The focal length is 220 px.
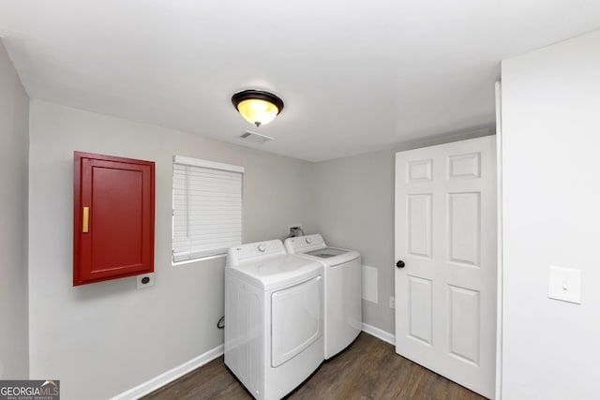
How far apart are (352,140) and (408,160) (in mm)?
591

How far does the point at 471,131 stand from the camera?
2021mm

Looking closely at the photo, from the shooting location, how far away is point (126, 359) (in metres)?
1.70

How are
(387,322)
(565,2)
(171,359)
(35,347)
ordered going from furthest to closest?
(387,322)
(171,359)
(35,347)
(565,2)

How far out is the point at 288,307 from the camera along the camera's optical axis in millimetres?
1749

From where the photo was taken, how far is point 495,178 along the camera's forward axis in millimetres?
1710

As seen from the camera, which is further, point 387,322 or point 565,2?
point 387,322

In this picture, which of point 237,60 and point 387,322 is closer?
point 237,60

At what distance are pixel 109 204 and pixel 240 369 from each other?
5.36 ft

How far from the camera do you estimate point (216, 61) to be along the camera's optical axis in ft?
3.47

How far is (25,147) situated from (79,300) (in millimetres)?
1034

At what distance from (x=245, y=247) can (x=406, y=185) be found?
5.69 ft

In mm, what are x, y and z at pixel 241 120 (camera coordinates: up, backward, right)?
(634, -1773, -466)

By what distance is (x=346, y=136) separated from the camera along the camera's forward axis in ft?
7.08

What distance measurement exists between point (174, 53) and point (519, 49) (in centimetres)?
153

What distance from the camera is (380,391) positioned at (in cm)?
180

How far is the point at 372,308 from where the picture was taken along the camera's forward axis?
2631 mm

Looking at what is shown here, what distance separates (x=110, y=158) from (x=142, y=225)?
47cm

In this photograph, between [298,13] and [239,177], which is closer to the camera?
[298,13]

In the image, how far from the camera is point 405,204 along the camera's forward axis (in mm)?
2229

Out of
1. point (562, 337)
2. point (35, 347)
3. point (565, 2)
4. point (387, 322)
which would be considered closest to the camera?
point (565, 2)

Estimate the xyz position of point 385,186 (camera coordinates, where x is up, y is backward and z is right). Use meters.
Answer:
(0.15, -2.56, 0.99)

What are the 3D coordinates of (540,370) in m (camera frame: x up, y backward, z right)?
(-0.75, -0.98, 1.06)
